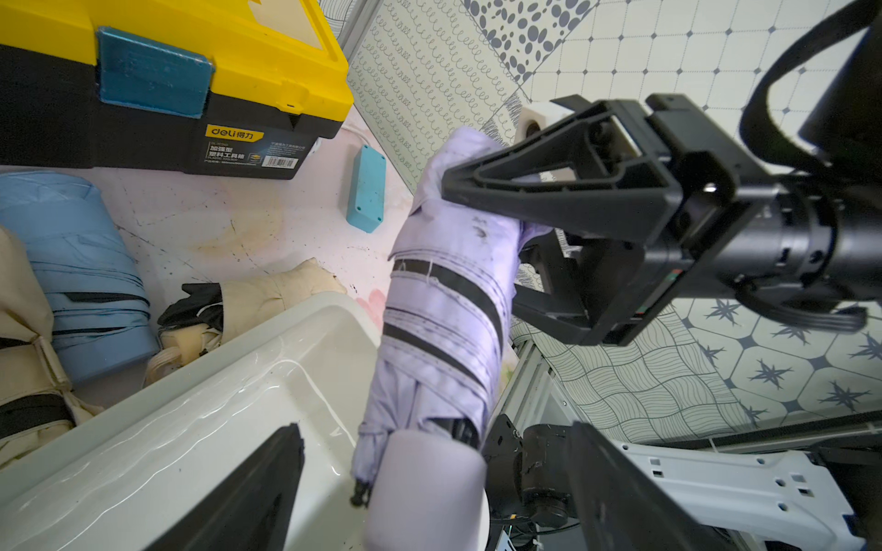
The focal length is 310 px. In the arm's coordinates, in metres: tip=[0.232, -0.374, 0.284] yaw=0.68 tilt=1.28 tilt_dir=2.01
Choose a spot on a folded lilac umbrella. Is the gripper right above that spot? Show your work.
Folded lilac umbrella: pixel (443, 309)
Where the gripper would land: (235, 518)
Error right in the picture: about -0.007 m (measured parallel to the ground, though from here the point appears right of the landing spot)
Error up in the picture: about 0.036 m
Picture right, in the arm's axes = (cos(yaw), sin(yaw)) = (cos(0.68), sin(0.68)) = (0.778, 0.629)
Picture up, in the arm's axes = (-sin(yaw), cos(yaw)) = (-0.629, 0.778)
Move = error right * picture right + error up * picture up = -0.007 * (0.778, 0.629) + 0.036 * (-0.629, 0.778) = (-0.028, 0.024) m
New position = tip + move = (0.232, -0.374) + (-0.028, 0.024) = (0.204, -0.350) m
Distance to move = sqrt((-0.028)^2 + 0.024^2) = 0.037 m
Lined up (within 0.02 m)? 0.037 >= 0.02, so no
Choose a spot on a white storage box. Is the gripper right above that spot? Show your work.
White storage box: pixel (268, 328)
Where the gripper would land: (235, 518)
Error right in the picture: about -0.043 m (measured parallel to the ground, though from here the point appears right of the landing spot)
Error up in the picture: about 0.080 m
Picture right, in the arm's axes = (cos(yaw), sin(yaw)) = (cos(0.68), sin(0.68)) = (0.778, 0.629)
Picture up, in the arm's axes = (-sin(yaw), cos(yaw)) = (-0.629, 0.778)
Move = error right * picture right + error up * picture up = -0.043 * (0.778, 0.629) + 0.080 * (-0.629, 0.778) = (-0.084, 0.035) m
New position = tip + move = (0.232, -0.374) + (-0.084, 0.035) = (0.148, -0.339) m
Distance to move = sqrt((-0.084)^2 + 0.035^2) = 0.091 m
Lined up (within 0.02 m)? 0.091 >= 0.02, so no
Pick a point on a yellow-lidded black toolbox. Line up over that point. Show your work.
Yellow-lidded black toolbox: pixel (143, 95)
Where the gripper would land: (235, 518)
Error right in the picture: about -0.186 m
Error up in the picture: about 0.236 m
Picture right, in the arm's axes = (cos(yaw), sin(yaw)) = (cos(0.68), sin(0.68)) = (0.778, 0.629)
Picture up, in the arm's axes = (-sin(yaw), cos(yaw)) = (-0.629, 0.778)
Move = error right * picture right + error up * picture up = -0.186 * (0.778, 0.629) + 0.236 * (-0.629, 0.778) = (-0.293, 0.067) m
New position = tip + move = (0.232, -0.374) + (-0.293, 0.067) = (-0.061, -0.307) m
Distance to move = sqrt((-0.293)^2 + 0.067^2) = 0.301 m
Lined up before moving (within 0.02 m)? 0.301 >= 0.02, so no
